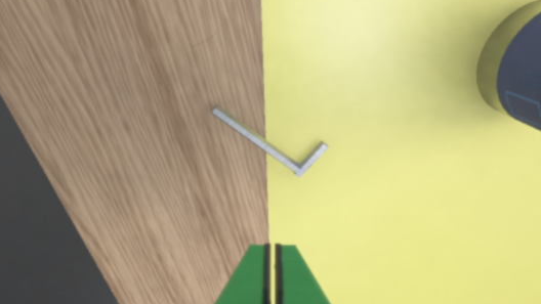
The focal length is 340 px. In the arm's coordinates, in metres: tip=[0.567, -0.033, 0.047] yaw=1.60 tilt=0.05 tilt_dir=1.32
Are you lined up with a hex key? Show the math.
Hex key: at (268, 145)
Spot straight below the gripper: (263, 133)
Gap right in the picture ~ 0.002 m
Gap up in the picture ~ -0.004 m
Picture right, in the arm's axes = (cos(yaw), sin(yaw)) = (cos(1.60), sin(1.60)) = (-0.029, 1.000)
Picture up, in the arm's axes = (-sin(yaw), cos(yaw)) = (-1.000, -0.029)
Move = gap right * picture right + gap up * picture up = 0.002 * (-0.029, 1.000) + (-0.004) * (-1.000, -0.029) = (0.004, 0.002) m
Target = tip + move = (0.567, -0.033) + (0.004, 0.002) = (0.571, -0.031) m
Length of the move = sqrt(0.004**2 + 0.002**2) = 0.004 m
Lined up (within 0.02 m)? 0.004 < 0.02, so yes
